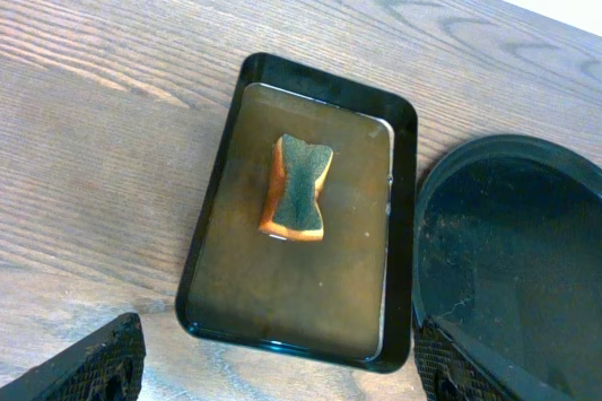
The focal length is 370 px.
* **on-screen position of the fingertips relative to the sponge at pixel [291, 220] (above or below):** Below.
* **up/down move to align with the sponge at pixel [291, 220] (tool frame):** 0.079 m down.
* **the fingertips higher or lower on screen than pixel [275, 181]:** Lower.
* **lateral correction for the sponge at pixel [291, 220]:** Right.
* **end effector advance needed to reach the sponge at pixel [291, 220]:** 0.206 m.
